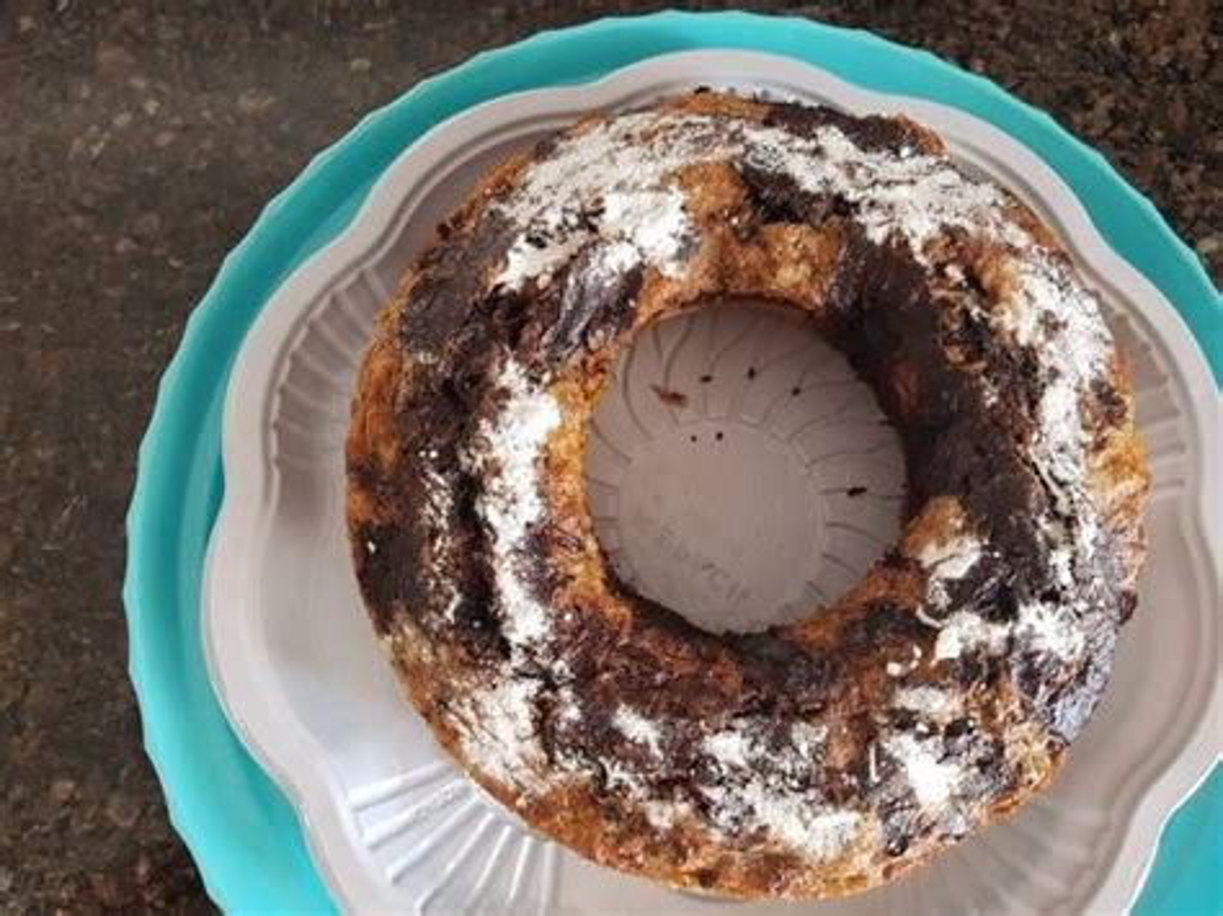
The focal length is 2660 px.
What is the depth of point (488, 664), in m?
0.735
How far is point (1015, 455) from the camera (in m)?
0.744
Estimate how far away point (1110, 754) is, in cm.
80.0
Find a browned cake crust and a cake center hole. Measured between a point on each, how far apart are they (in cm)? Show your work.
Browned cake crust: at (829, 682), depth ≈ 73.3 cm
Cake center hole: at (741, 468), depth ≈ 80.1 cm
Gap in the image plane ≈ 6.2 cm
Depth gap = 80.1 − 73.3 = 6.8 cm
Straight-line distance = √(gap in the image plane² + depth gap²) = √(6.2² + 6.8²) = 9.2 cm
